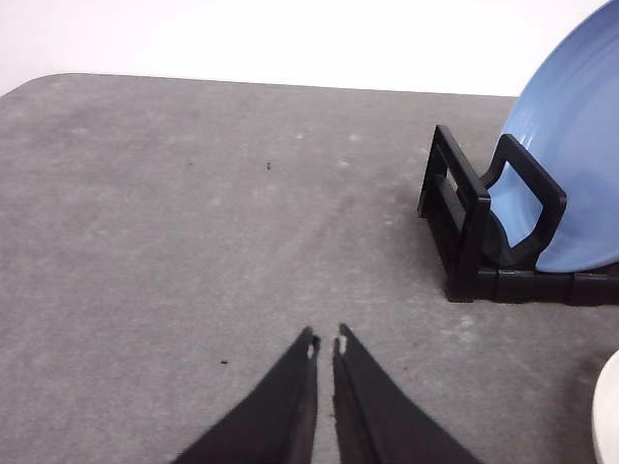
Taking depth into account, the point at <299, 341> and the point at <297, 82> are 65.1 centimetres apart.
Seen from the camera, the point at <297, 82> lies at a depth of 71.2 centimetres.
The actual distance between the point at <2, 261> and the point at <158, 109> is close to 32.3 centimetres.
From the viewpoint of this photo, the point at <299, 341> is 11.4 centimetres away.
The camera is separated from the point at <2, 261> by 32.5 centimetres.
